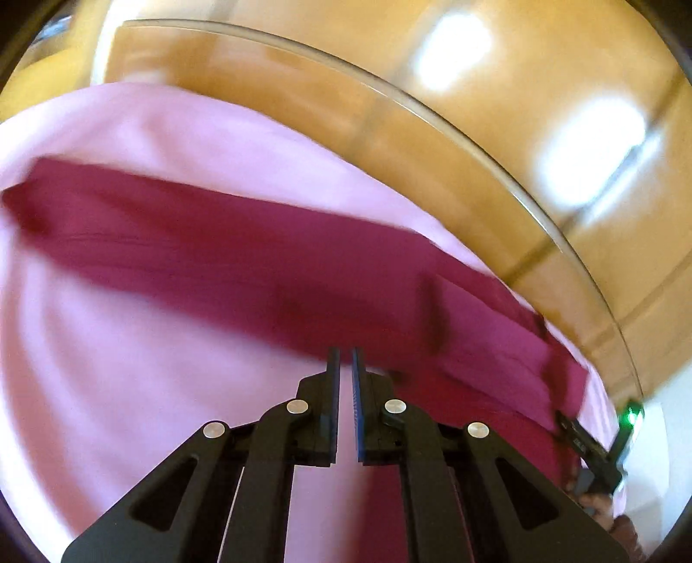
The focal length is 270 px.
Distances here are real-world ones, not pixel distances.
Input: dist the spot at pixel (498, 349) to the spot at pixel (517, 92)?
Output: Taking depth into account, the spot at pixel (498, 349) and the spot at pixel (517, 92) are 35.7 cm apart.
Input: distance from the spot at pixel (434, 479) to the spot at pixel (201, 370)?
Output: The spot at pixel (434, 479) and the spot at pixel (201, 370) sit about 13.0 cm from each other.
Input: Can you tell how far the spot at pixel (382, 64) is from the camera?
Output: The z-distance from the camera to the spot at pixel (382, 64) is 28.4 cm.
Input: What's the range from the camera to the spot at pixel (388, 414)?
Output: The depth at the spot at pixel (388, 414) is 7.0 cm.
Input: What's the as-the-crow-flies distance from the spot at pixel (346, 502) to the spot at pixel (382, 64)?
Output: The spot at pixel (382, 64) lies at a distance from the spot at pixel (346, 502) of about 47.8 cm.
Input: Which one is more distant from the lens: the spot at pixel (434, 479) or the spot at pixel (498, 349)?
Output: Comparing the spot at pixel (498, 349) and the spot at pixel (434, 479), the more distant object is the spot at pixel (498, 349).
